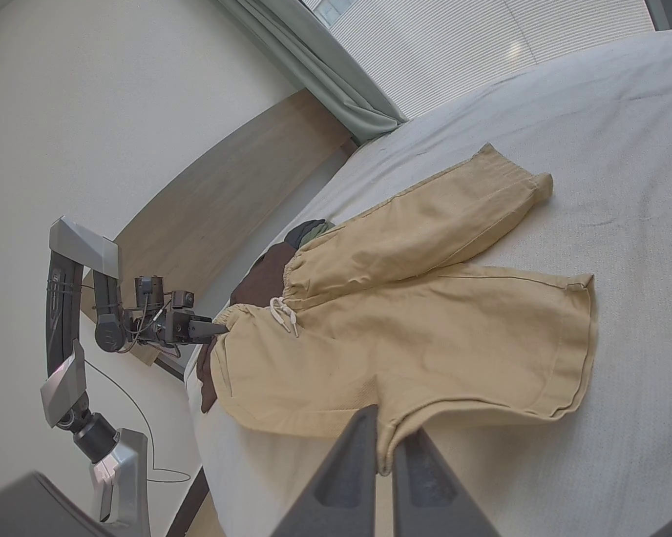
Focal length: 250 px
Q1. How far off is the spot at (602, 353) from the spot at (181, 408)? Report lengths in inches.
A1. 48.7 inches

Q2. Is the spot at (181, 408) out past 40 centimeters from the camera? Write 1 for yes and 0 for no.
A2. 1

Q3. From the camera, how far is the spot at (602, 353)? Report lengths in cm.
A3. 9.9 centimeters

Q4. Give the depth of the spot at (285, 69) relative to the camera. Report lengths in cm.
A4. 118.4 centimeters

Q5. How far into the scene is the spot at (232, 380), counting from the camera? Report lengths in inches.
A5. 11.8 inches

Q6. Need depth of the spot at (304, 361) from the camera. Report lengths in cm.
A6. 30.5 centimeters

